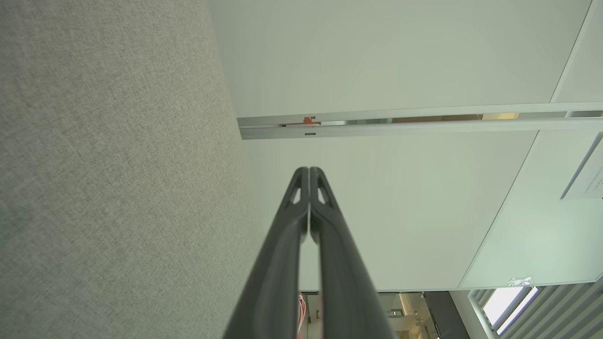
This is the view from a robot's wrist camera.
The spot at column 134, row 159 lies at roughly 7.0 in from the camera.
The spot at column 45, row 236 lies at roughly 4.7 in from the camera.
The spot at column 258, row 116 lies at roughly 28.9 in from the camera.
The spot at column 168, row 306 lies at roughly 8.3 in from the camera.
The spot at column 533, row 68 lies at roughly 24.1 in from the camera.
